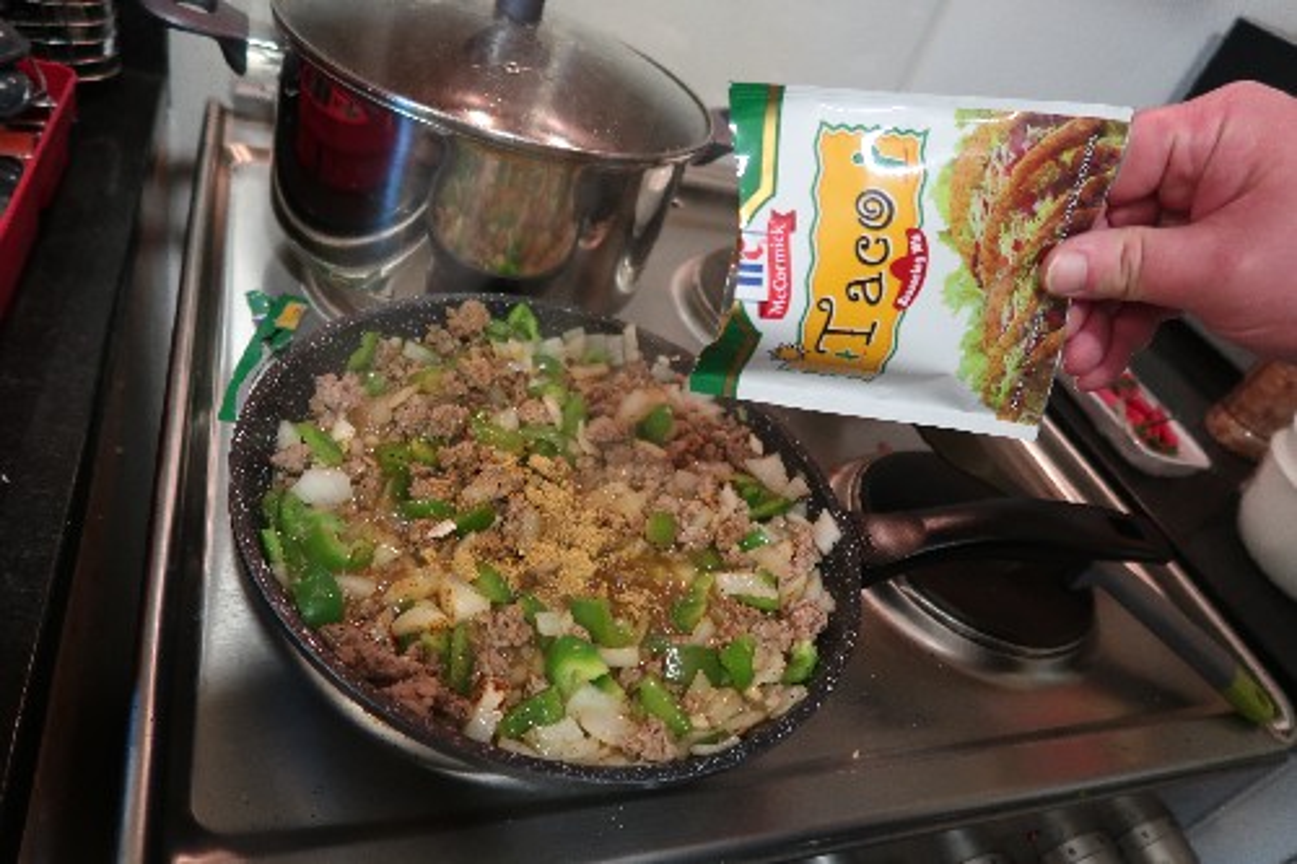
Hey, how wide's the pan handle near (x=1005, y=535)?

around 2.7 cm

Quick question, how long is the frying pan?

around 38.0 cm

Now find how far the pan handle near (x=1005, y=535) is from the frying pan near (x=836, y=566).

around 7.9 cm

